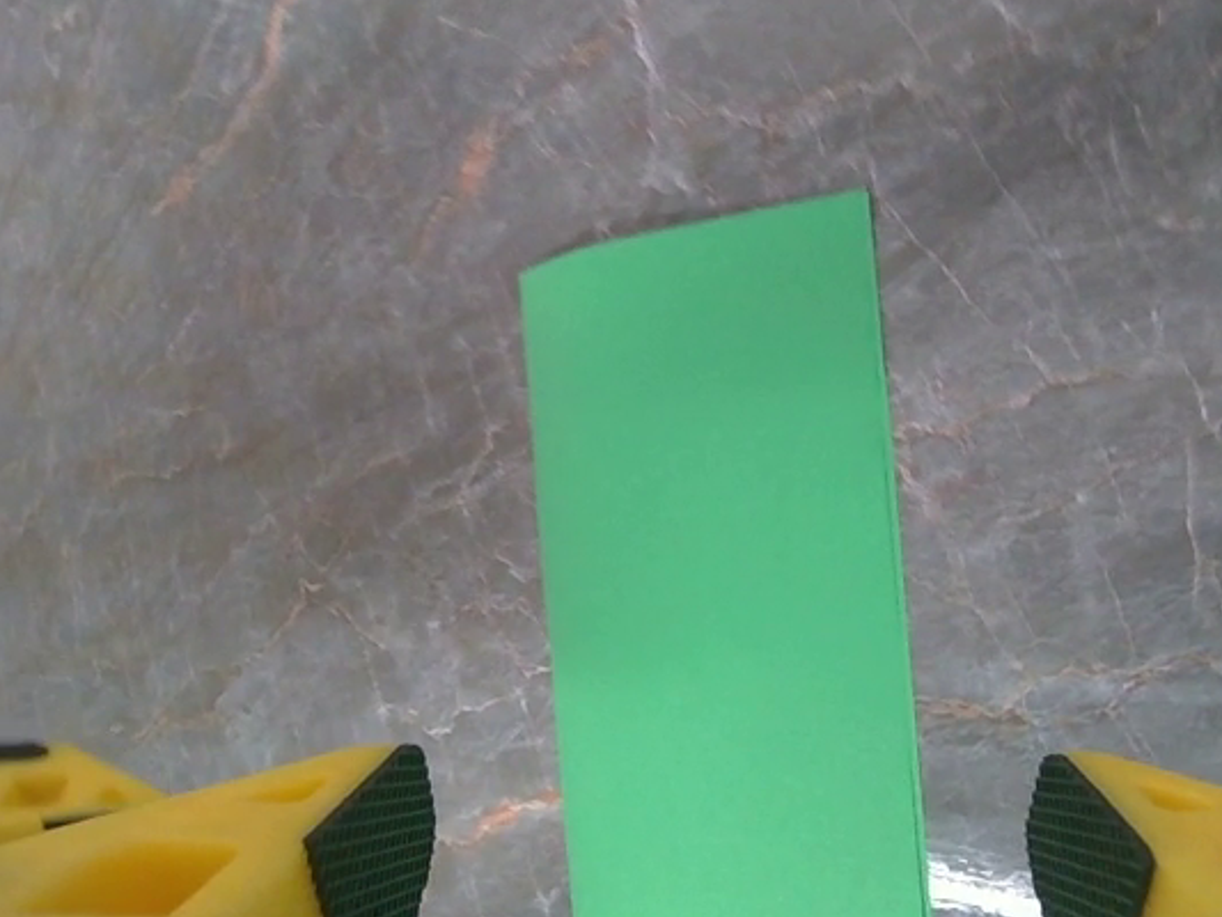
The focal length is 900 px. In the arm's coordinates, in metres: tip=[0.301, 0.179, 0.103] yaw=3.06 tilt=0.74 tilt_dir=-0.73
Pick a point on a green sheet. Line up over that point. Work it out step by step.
Green sheet: at (716, 503)
Where the gripper would land: (1014, 625)
Offset right in the picture ≈ -0.067 m
Offset up in the picture ≈ 0.019 m
Picture right, in the arm's axes = (cos(yaw), sin(yaw)) = (cos(3.06), sin(3.06)) = (-0.997, 0.082)
Picture up, in the arm's axes = (-sin(yaw), cos(yaw)) = (-0.082, -0.997)
Move = offset right * picture right + offset up * picture up = -0.067 * (-0.997, 0.082) + 0.019 * (-0.082, -0.997) = (0.065, -0.024) m
Goal = tip + move = (0.301, 0.179) + (0.065, -0.024) = (0.366, 0.155) m
Distance to move = sqrt(0.065^2 + (-0.024)^2) = 0.069 m
Already lined up (within 0.02 m)? 0.069 >= 0.02, so no
